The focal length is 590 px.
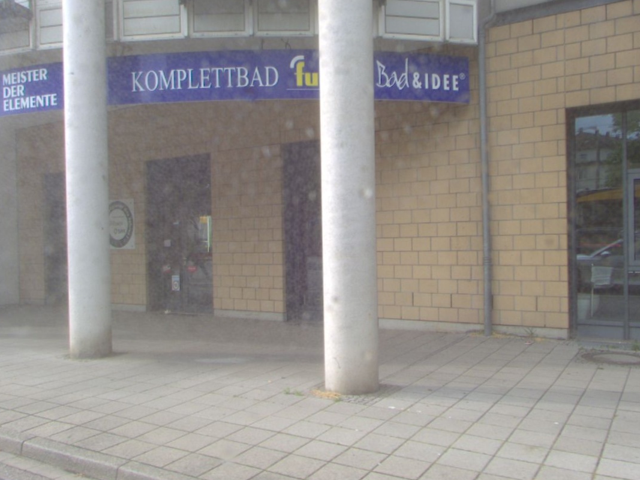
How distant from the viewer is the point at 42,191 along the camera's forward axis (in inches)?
542

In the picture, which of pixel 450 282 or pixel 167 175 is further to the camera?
pixel 167 175

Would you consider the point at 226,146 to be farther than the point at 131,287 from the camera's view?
No

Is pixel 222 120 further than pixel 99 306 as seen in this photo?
Yes

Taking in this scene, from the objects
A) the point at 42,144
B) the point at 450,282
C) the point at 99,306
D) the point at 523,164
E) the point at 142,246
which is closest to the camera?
the point at 99,306

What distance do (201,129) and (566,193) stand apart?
6.60 meters

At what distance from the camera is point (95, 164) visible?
7.26 meters

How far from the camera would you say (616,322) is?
7845mm

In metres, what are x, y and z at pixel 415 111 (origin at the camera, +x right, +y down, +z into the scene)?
(1.44, -1.85, 8.86)

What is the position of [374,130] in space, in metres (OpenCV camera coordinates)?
(0.50, -0.96, 5.39)

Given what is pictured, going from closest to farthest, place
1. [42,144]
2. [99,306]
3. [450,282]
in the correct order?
[99,306] < [450,282] < [42,144]

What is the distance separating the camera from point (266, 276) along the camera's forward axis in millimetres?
10381

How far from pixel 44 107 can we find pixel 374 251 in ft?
18.0

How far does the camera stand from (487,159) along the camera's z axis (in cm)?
824

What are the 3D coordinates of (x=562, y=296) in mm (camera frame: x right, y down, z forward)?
(3214, 718, 7825)

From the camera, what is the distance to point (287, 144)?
10336mm

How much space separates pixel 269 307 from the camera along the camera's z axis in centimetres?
1032

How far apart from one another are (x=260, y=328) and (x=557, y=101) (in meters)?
5.40

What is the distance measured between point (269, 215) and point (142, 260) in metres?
3.33

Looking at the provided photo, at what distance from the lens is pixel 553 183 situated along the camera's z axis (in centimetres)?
787

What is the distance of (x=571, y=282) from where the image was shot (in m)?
8.01

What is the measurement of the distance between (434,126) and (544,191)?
1.84m

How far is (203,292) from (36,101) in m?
7.71
